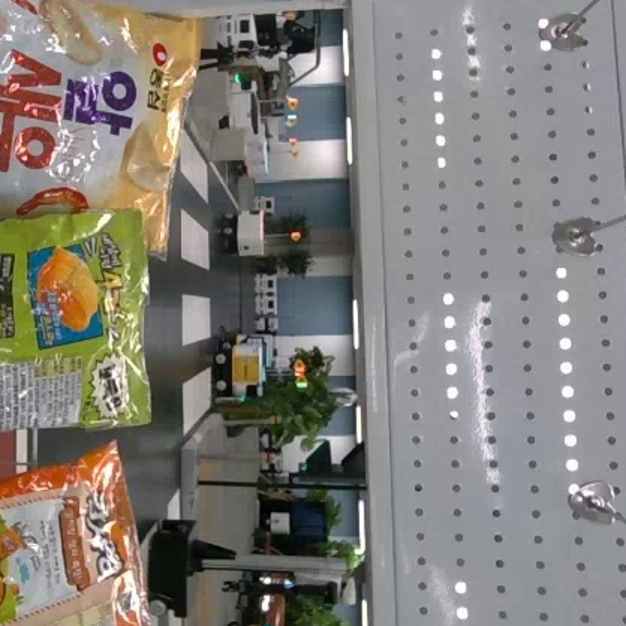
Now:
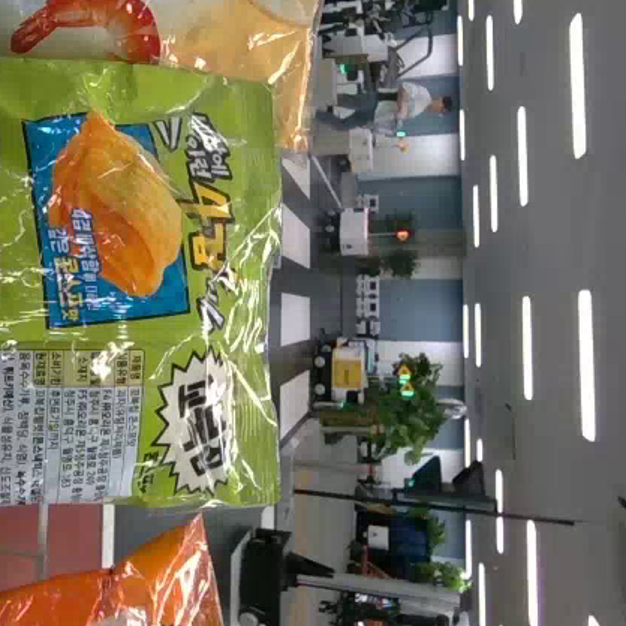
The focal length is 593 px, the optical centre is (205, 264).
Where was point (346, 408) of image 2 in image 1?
[246, 401]
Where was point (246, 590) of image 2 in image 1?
[154, 579]
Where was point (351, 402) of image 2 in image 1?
[250, 395]
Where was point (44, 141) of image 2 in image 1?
[36, 262]
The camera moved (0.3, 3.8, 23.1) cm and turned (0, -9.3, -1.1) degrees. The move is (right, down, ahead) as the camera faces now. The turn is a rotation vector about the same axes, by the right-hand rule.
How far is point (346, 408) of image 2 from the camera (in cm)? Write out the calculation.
In image 1: (246, 401)
Lens distortion: small
Without the rotation = (246, 401) rotated by (0, 9.3, 1.1) degrees = (342, 406)
Parallax in x = 342 - 346 = -4 px, too small to triangulate
Depth by eye ≈ 710.2 cm
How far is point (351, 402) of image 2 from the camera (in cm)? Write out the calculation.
In image 1: (250, 395)
Lens distortion: small
Without the rotation = (250, 395) rotated by (0, 9.3, 1.1) degrees = (346, 400)
Parallax in x = 346 - 351 = -5 px, too small to triangulate
Depth by eye ≈ 724.6 cm
